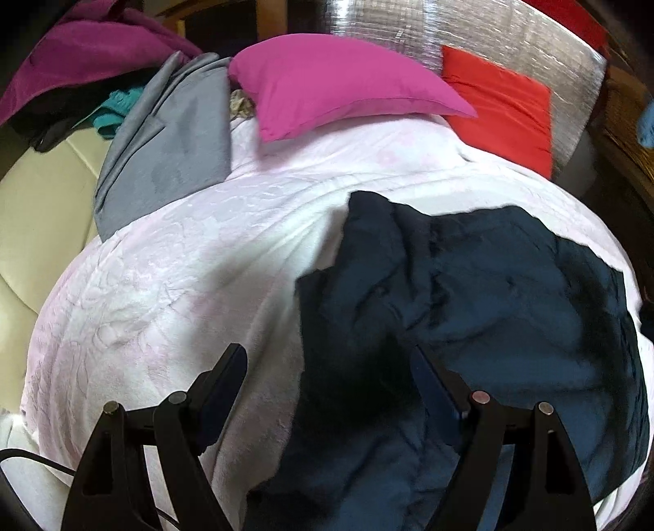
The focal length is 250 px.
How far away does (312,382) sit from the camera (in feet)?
0.435

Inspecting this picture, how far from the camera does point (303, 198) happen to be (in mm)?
300

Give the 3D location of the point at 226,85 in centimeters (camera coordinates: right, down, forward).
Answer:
(-18.3, -35.2, 32.7)

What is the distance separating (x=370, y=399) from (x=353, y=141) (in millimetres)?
379

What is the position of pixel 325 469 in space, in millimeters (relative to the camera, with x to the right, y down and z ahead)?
(-1, 94, 98)

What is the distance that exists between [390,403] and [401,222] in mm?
139

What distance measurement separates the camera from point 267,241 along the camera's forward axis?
0.252 meters

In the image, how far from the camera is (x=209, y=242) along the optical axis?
0.859ft

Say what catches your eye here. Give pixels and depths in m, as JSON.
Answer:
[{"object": "white blanket", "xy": [172, 286], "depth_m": 0.227}]

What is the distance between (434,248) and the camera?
0.588 ft

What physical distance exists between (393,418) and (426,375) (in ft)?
0.141

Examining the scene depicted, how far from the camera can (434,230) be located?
0.631 feet

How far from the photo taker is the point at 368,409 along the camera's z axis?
0.383ft

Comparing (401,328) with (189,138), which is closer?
(401,328)

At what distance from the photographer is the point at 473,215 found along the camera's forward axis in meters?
0.191

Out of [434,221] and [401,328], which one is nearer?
[401,328]

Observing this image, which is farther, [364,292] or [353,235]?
[353,235]

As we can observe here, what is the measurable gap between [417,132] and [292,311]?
0.375 metres
